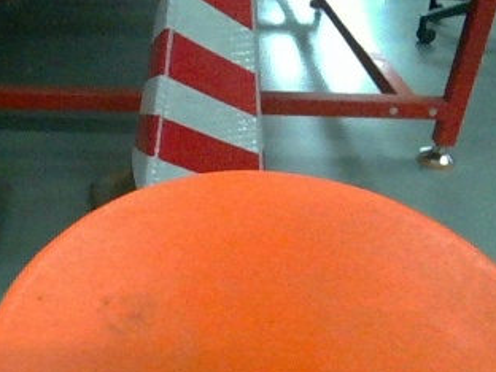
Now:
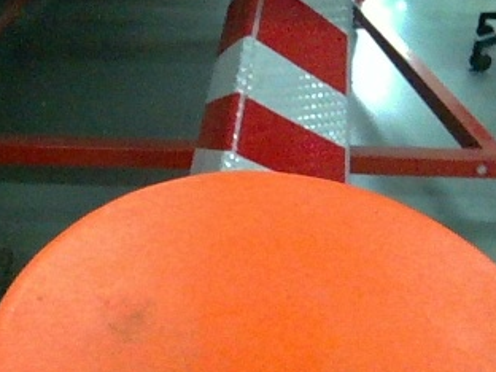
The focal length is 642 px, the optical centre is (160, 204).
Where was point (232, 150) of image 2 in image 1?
[165, 74]
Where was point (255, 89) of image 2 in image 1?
[180, 25]
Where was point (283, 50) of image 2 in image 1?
out of view
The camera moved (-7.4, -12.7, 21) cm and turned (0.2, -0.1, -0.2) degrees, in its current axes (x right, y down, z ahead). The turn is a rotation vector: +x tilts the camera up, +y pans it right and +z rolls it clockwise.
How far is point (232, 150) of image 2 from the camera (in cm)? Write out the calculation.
In image 1: (165, 74)
Lens distortion: small
With the camera's turn undone = (165, 74) rotated by (-0.2, 0.1, 0.2) degrees = (167, 76)
Disparity in y = 76 - 150 = -74 px
Pixels from centre = 76 - 204 = -128 px
Depth = (focal length * move down - pixels from centre * move ahead) / disparity = (642 * (-12.7) - (-128) * 21) / (-74) = (-8153.4 - (-2688)) / (-74) = -5465.4 / (-74) = 73.9 cm
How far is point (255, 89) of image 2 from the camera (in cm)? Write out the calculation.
In image 1: (180, 25)
Lens distortion: small
With the camera's turn undone = (180, 25) rotated by (-0.2, 0.1, 0.2) degrees = (182, 27)
Disparity in x = 182 - 255 = -73 px
Pixels from centre = 182 - 160 = 22 px
Depth = (focal length * move right - pixels from centre * move ahead) / disparity = (642 * (-7.4) - 22 * 21) / (-73) = (-4750.8 - 462) / (-73) = -5212.8 / (-73) = 71.4 cm
